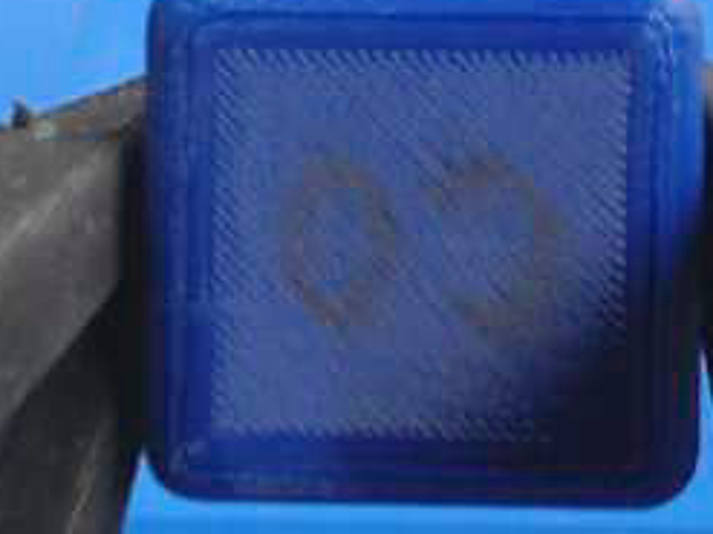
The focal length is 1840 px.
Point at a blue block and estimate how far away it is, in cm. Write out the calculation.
Location: (425, 235)
Endpoints: (146, 233), (694, 241)
Span in the image = √((694 − 146)² + (241 − 233)²) = 548 px
Real span ≈ 4.1 cm
Depth = focal length × real span ÷ span in the image = 1840 × 4.1 ÷ 548 = 13.8 cm
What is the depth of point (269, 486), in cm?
13.9
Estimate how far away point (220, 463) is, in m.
0.139
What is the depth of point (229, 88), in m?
0.139
